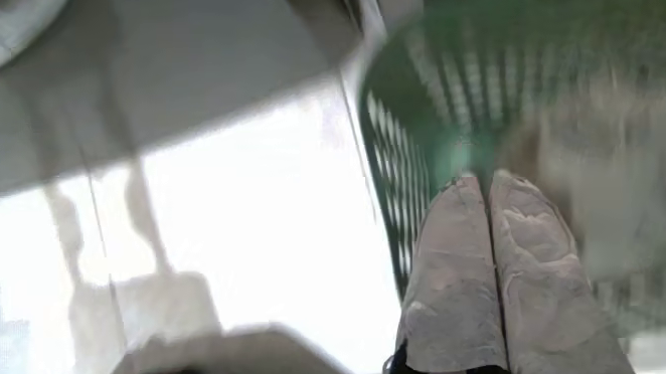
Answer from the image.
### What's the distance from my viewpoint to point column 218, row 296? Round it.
It's roughly 83 cm from the lens.

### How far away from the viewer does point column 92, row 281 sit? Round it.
Looks like 87 cm.

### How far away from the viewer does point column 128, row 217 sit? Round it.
87 cm, roughly.

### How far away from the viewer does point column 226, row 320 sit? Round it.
82 cm from the camera.

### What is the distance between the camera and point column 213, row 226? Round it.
It's roughly 84 cm from the lens.

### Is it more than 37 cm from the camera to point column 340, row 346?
Yes

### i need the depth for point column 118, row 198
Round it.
I'd estimate 87 cm.

